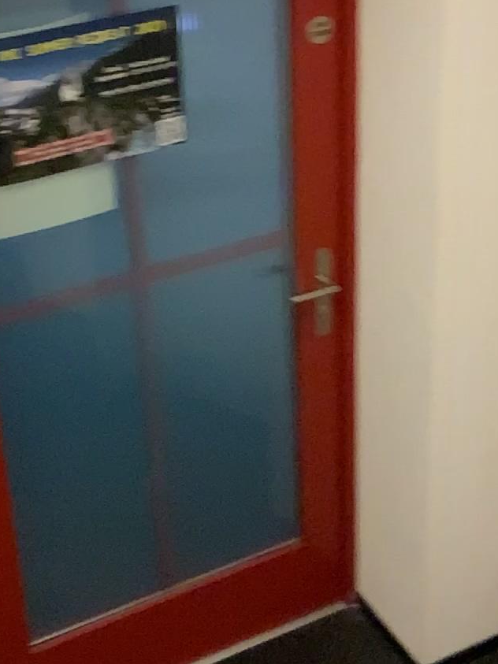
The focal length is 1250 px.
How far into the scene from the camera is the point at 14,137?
2412mm

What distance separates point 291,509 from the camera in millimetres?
3256

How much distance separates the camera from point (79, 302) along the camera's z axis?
2698mm

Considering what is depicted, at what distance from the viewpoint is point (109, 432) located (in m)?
3.60

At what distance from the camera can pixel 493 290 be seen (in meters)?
2.79

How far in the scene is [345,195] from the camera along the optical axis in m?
2.80

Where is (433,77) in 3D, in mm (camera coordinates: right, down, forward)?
(360, -494, 2432)

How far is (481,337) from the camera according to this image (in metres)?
2.82

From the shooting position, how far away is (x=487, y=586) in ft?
10.3

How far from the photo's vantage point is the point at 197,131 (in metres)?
2.69

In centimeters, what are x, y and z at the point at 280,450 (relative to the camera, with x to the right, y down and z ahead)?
(8, 30, 321)
